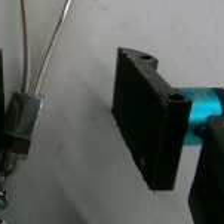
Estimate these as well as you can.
Question: I'm checking: the point at column 187, row 82 further than 26 centimetres from the camera? Write 1 for yes and 0 for no.
Answer: 0

Question: Depth of the point at column 60, row 166 from the viewer? (in centimetres)
Answer: Around 10.3 centimetres.

Question: Say whether the point at column 154, row 211 is located less than 17 centimetres from the camera that shot this. Write 1 for yes and 0 for no.
Answer: 1

Question: From the camera, how far is the metal clasp @ column 23, row 123? (in centimetres)
Answer: Around 8.9 centimetres.

Question: In this photo, does the point at column 134, row 206 lie less than 4.4 centimetres from the point the shot was taken from? Write 1 for yes and 0 for no.
Answer: 0

Question: From the camera, how far is the point at column 138, row 96? (in centimetres)
Answer: Around 8.8 centimetres.

